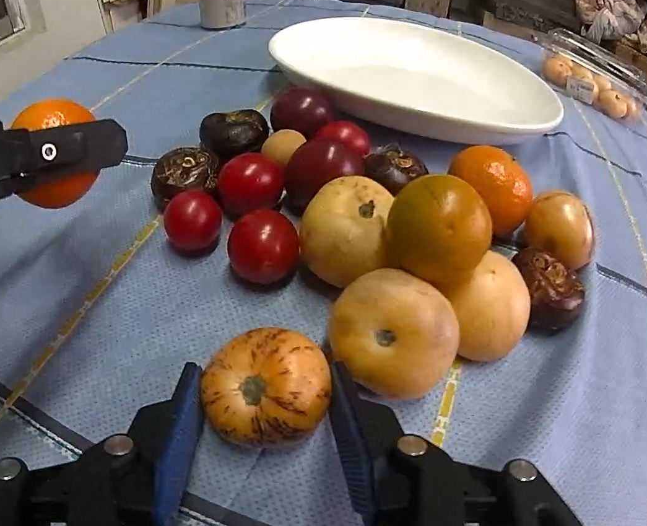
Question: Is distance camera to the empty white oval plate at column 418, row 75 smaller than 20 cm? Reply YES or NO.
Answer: NO

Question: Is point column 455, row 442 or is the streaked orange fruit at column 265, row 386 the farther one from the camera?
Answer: point column 455, row 442

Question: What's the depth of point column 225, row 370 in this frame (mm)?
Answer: 107 mm

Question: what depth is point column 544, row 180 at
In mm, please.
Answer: 238 mm

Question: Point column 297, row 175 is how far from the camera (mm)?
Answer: 179 mm

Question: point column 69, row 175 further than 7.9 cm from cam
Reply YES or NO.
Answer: YES

